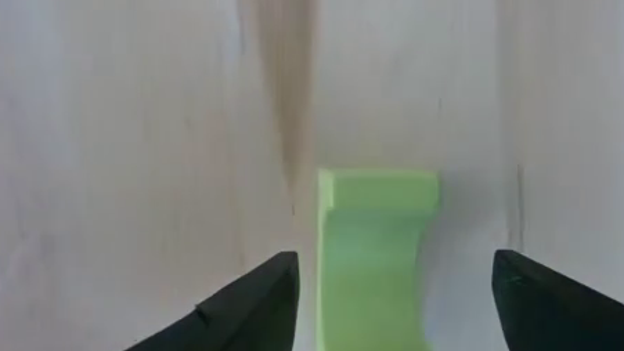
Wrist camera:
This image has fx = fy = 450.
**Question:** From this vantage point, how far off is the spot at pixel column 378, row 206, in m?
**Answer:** 0.119

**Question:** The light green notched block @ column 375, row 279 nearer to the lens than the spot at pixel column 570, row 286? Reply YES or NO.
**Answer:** NO.

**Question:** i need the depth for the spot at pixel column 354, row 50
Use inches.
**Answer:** 5.6

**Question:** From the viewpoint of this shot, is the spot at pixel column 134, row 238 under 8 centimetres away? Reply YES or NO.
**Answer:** NO.

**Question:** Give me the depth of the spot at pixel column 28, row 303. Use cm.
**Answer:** 14.1

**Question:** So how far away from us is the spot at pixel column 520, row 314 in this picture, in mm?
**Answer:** 86

